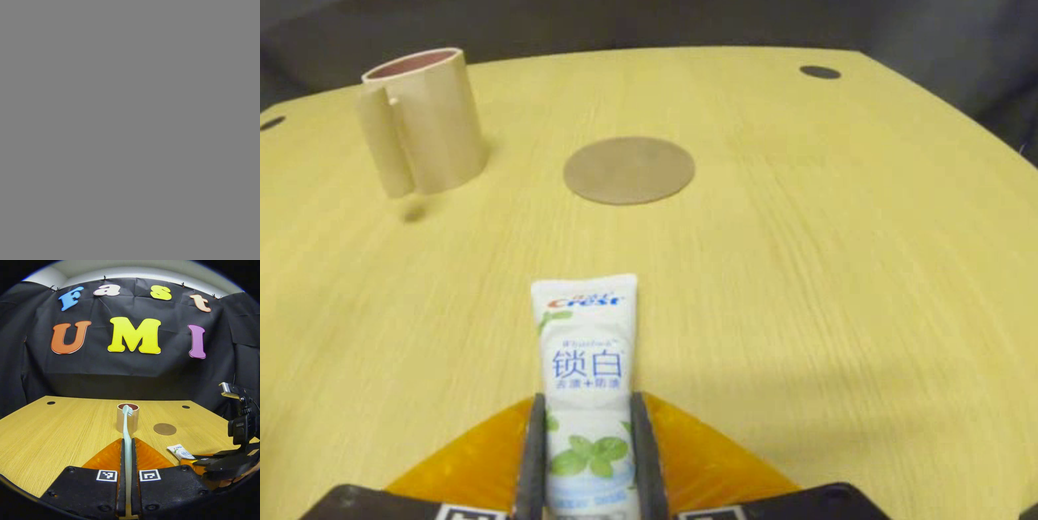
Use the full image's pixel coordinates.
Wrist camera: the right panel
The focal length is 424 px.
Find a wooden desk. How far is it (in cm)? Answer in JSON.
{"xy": [873, 277], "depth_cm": 19.3}
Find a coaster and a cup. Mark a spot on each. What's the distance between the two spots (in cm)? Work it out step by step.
Coaster: pixel (629, 170), depth ≈ 31.6 cm
Cup: pixel (421, 117), depth ≈ 27.8 cm
Difference in the image plane ≈ 15.4 cm
Depth difference = 31.6 - 27.8 = 3.8 cm
Distance = √(difference in the image plane² + depth difference²) = √(15.4² + 3.8²) = 15.9 cm
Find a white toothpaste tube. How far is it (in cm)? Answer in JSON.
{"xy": [586, 385], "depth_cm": 13.1}
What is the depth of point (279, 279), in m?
0.240
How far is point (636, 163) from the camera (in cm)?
32.3
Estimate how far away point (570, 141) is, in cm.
36.7
